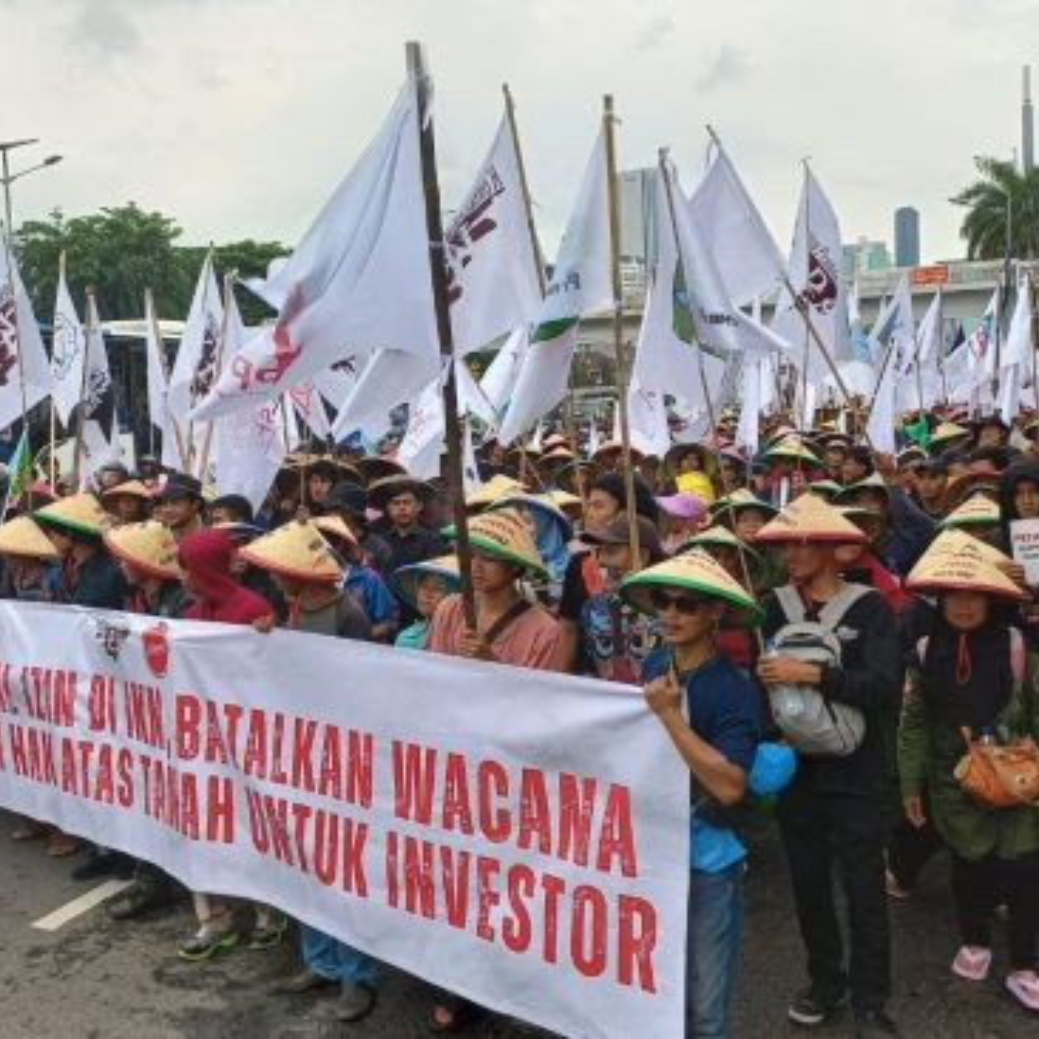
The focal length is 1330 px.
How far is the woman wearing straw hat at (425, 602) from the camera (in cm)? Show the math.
Edges: (432, 558), (423, 649)
Real size ≈ 33.1 cm
Size in the image = √((432 − 423)² + (649 − 558)²) = 91 px
Distance from the camera = focal length × real size ÷ size in the image = 1330 × 33.1 ÷ 91 = 483.8 cm
